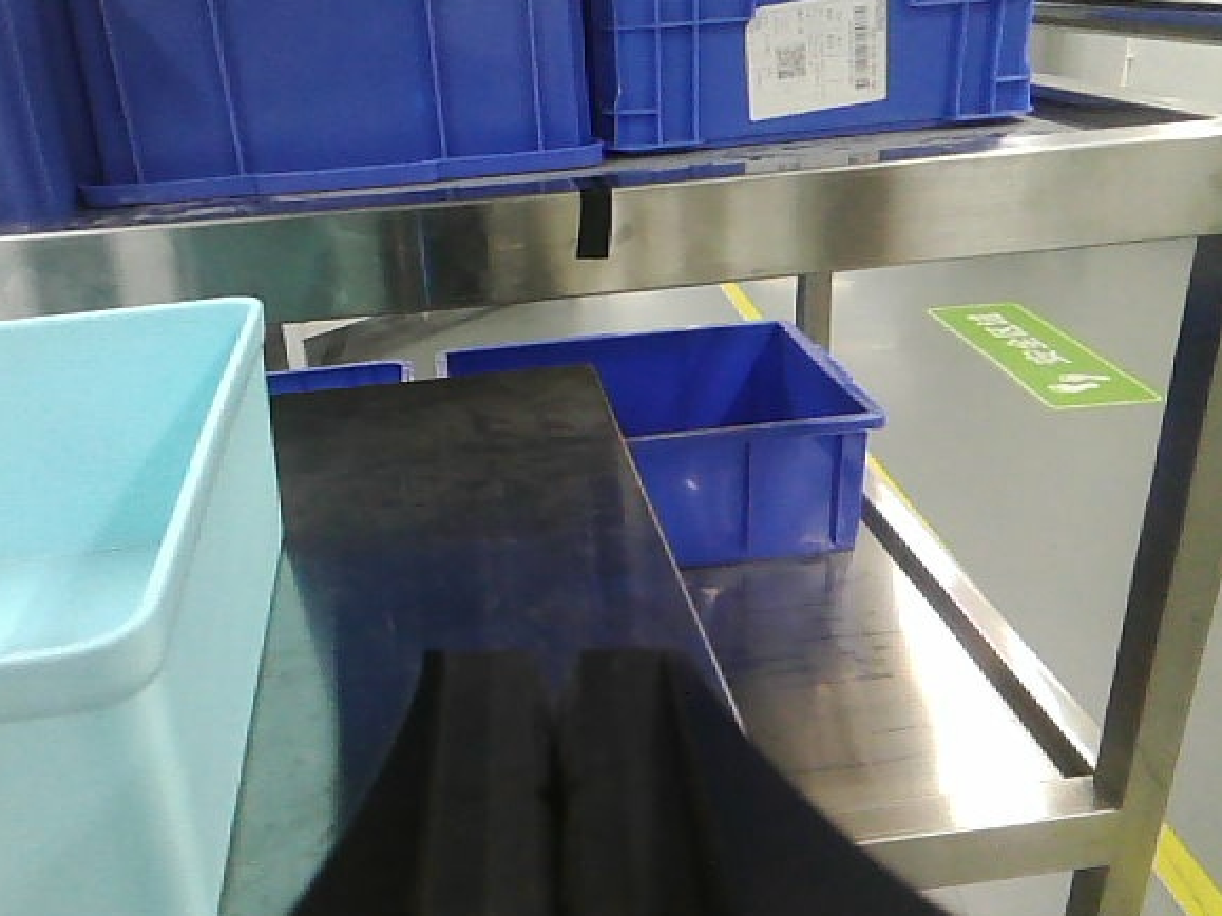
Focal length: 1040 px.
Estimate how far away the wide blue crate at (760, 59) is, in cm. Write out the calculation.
Real size ~ 31.1 cm
Edge pixels: (592, 59), (1026, 59)
Size in pixels = 1026 - 592 = 434 px
Distance from the camera = focal length * real size / size in pixels = 1040 * 31.1 / 434 = 74.5 cm
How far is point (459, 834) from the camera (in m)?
0.081
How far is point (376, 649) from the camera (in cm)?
36.9
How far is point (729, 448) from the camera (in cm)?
109.6
